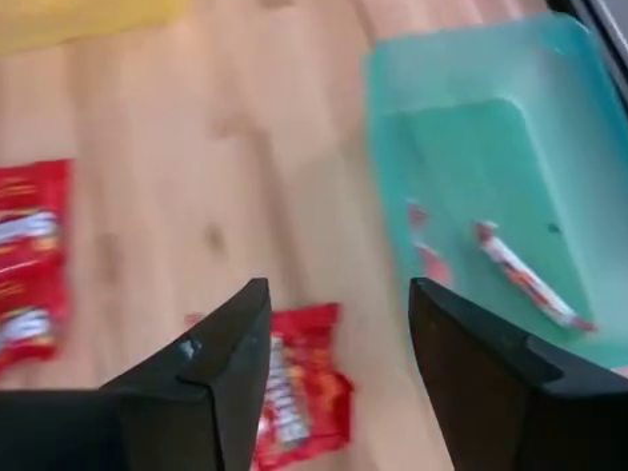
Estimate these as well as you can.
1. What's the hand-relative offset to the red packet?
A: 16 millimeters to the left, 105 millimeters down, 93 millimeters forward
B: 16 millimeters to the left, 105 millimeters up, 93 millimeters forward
A
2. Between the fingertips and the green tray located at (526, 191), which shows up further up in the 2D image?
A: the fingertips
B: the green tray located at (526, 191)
B
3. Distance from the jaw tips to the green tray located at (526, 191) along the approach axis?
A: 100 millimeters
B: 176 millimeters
B
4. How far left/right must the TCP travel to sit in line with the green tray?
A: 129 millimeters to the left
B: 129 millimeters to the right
B
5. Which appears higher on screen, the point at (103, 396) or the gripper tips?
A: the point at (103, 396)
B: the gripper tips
B
